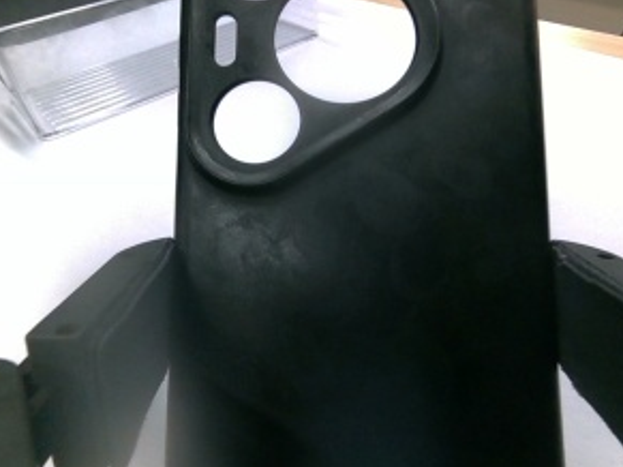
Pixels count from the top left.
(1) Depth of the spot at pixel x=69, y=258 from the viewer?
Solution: 23 cm
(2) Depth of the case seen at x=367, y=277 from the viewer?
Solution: 8 cm
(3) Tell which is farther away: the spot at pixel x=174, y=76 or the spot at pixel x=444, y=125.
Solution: The spot at pixel x=174, y=76
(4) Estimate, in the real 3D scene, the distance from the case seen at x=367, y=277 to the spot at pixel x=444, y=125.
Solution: 3 cm
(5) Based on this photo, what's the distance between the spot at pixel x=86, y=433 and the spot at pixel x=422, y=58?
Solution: 8 cm
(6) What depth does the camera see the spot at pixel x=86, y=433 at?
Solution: 6 cm
